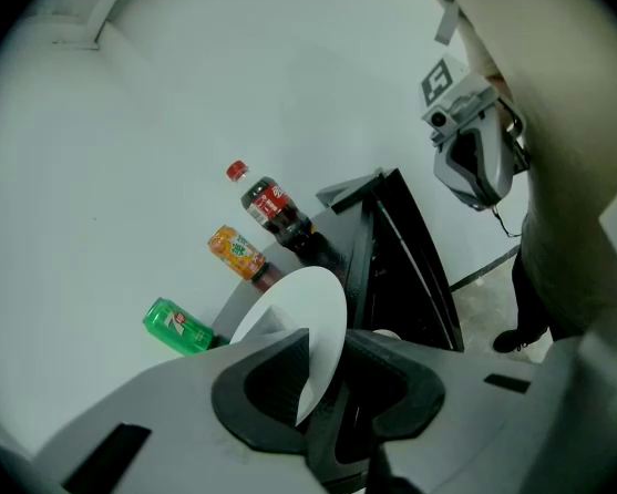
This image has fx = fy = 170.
How far from the surface at column 441, row 147 is the surface at column 177, row 242, in meters? roughly 0.603 m
Estimate depth: the surface at column 466, row 274. (in meters) About 0.768 m from the camera.
Based on this photo, what's the distance between the surface at column 466, row 274 and the surface at column 384, row 143, in meters? roughly 0.918 m
Is it more than 0.17 m from the camera to the surface at column 442, row 274? True or false? True
the depth at the surface at column 300, row 188, in meters? Estimated at 0.640 m.
